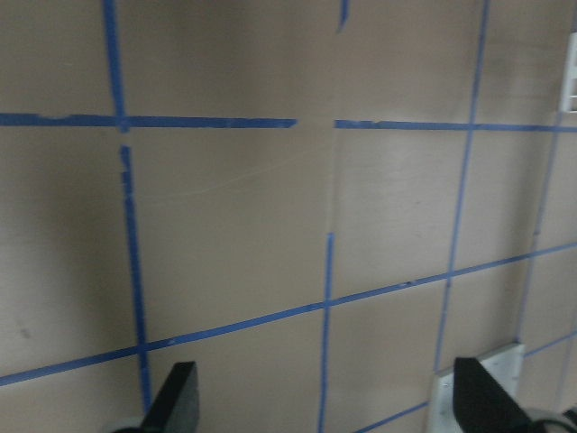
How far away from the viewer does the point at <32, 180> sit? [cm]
35.6 cm
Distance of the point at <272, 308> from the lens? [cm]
52.5 cm
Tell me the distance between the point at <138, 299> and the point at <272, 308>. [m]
0.166 m
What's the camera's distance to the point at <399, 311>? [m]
0.651 m
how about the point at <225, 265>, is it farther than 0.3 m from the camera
yes
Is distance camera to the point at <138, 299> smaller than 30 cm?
no
